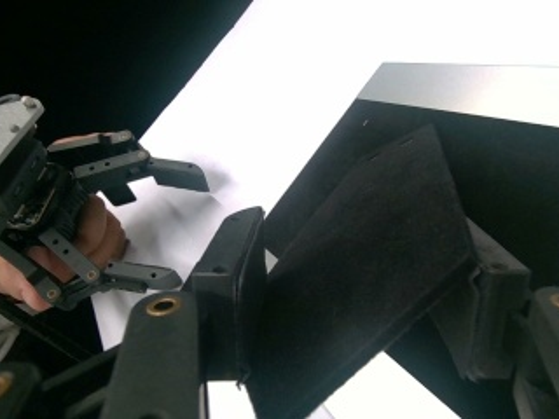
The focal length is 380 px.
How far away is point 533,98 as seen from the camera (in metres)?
0.147

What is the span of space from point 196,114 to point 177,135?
0.030 meters

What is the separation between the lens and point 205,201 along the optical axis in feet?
0.990

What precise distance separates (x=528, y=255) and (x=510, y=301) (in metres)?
0.046

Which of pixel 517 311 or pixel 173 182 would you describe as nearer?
pixel 517 311

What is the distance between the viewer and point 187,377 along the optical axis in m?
0.054

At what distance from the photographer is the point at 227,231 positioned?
92 millimetres

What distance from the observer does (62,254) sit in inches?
9.50

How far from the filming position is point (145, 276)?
24.4 cm

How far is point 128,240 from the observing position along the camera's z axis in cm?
34.7

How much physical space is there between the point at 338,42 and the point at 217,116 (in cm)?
13.6

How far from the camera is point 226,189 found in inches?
11.47

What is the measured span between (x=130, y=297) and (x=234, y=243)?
237 mm

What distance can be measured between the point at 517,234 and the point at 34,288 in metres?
0.263

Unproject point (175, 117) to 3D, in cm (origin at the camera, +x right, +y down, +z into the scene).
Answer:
(-11.7, -10.4, 44.3)

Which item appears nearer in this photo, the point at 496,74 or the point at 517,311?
the point at 517,311

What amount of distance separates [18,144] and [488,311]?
264 mm

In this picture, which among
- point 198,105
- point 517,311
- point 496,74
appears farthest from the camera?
point 198,105

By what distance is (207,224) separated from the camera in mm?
281

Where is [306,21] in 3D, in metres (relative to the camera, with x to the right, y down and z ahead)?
(0.026, -0.178, 0.358)

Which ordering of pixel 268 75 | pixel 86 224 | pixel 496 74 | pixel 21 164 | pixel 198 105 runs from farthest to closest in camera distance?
pixel 198 105
pixel 268 75
pixel 86 224
pixel 21 164
pixel 496 74

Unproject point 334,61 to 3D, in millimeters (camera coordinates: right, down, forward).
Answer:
(43, -113, 288)

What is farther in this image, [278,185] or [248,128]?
[248,128]
